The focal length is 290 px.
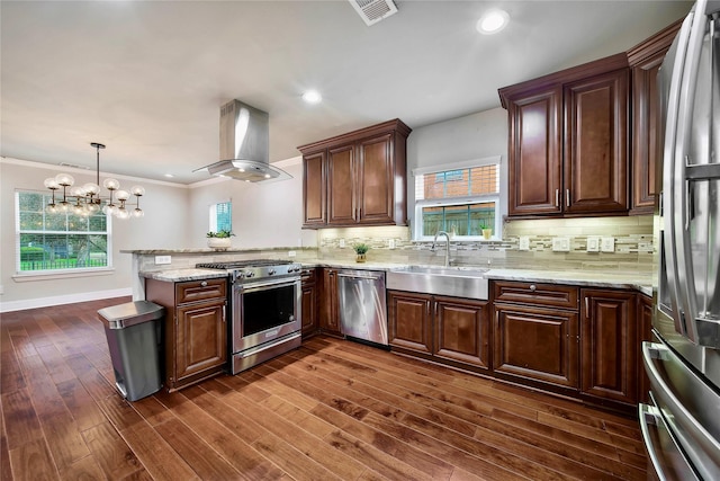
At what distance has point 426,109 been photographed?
311cm

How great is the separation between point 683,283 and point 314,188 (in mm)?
3767

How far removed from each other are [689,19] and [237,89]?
9.50 feet

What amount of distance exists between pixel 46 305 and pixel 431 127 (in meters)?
7.09

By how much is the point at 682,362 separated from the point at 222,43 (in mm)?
2878

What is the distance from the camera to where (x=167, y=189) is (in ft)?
22.9

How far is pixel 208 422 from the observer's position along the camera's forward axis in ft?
6.30

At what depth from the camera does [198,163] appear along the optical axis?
17.6 ft

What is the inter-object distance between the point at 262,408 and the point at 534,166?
9.58 ft

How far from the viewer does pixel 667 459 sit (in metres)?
0.89

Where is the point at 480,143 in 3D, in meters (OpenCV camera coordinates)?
(1.32, -1.05, 3.15)

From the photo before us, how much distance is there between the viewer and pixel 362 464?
5.10 feet

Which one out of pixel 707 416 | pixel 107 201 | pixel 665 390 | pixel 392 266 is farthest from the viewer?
pixel 107 201

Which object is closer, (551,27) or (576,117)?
(551,27)

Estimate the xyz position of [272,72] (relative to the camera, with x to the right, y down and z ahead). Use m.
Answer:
(-0.73, -1.40, 2.42)

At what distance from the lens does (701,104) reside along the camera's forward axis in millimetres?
747

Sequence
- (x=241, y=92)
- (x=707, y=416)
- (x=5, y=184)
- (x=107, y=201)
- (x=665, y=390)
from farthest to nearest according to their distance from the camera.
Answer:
(x=107, y=201) → (x=5, y=184) → (x=241, y=92) → (x=665, y=390) → (x=707, y=416)

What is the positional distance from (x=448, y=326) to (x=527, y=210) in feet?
4.10

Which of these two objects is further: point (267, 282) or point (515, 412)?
point (267, 282)

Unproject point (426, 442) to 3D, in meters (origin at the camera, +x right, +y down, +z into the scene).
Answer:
(0.40, 1.20, 1.73)

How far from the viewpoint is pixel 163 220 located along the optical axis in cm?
688

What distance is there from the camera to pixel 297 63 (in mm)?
2301

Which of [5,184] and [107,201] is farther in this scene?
[107,201]
